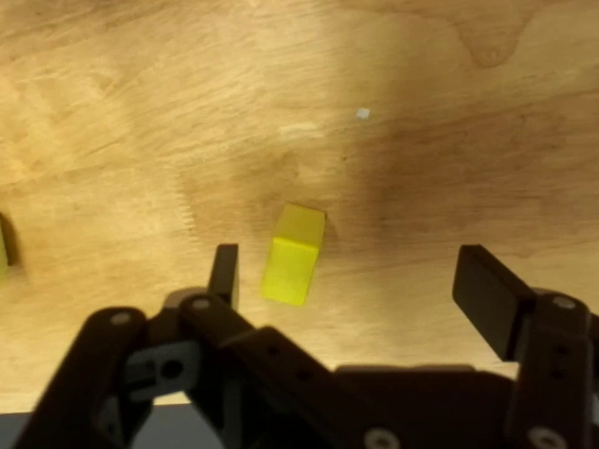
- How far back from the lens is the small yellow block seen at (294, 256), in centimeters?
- 17.8 centimeters
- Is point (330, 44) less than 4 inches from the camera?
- No
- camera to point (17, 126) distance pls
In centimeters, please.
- 20.4 centimeters
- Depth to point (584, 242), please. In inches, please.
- 7.7 inches
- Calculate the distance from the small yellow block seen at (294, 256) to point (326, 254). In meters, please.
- 0.037 meters
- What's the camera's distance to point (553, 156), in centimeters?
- 18.2 centimeters
